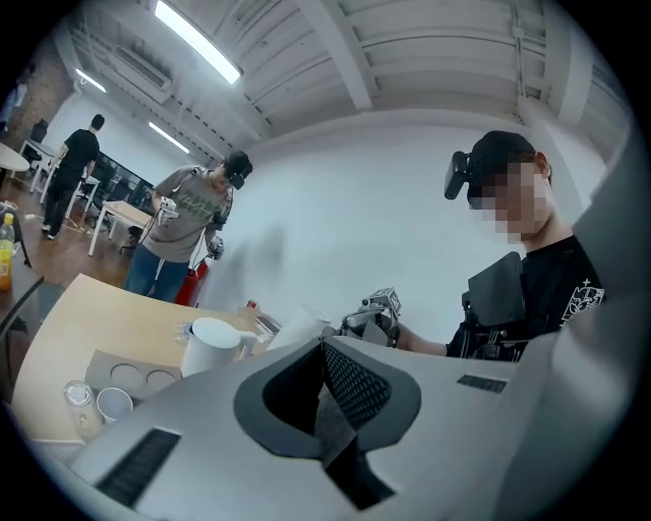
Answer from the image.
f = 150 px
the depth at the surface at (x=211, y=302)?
116.9 centimetres.
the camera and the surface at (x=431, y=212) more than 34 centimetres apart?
Yes.
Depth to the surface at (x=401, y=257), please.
65.2 centimetres.
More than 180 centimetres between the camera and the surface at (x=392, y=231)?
No.
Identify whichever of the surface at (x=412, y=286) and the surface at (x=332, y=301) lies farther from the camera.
The surface at (x=332, y=301).
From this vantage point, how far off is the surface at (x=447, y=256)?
55.8 centimetres.
